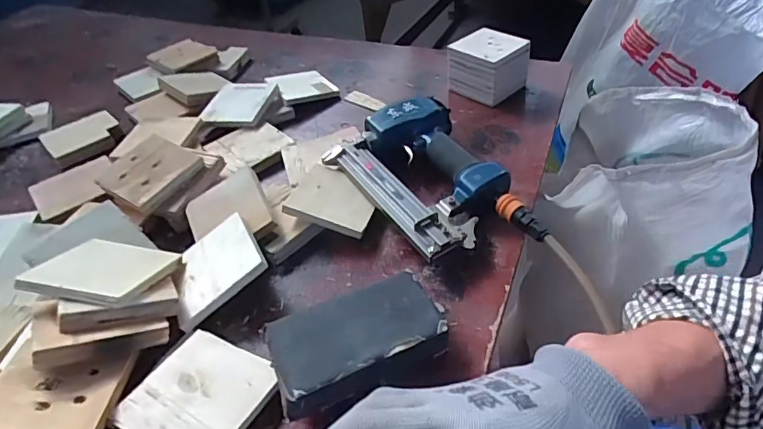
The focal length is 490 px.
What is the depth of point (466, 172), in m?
0.530
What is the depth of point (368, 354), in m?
0.392
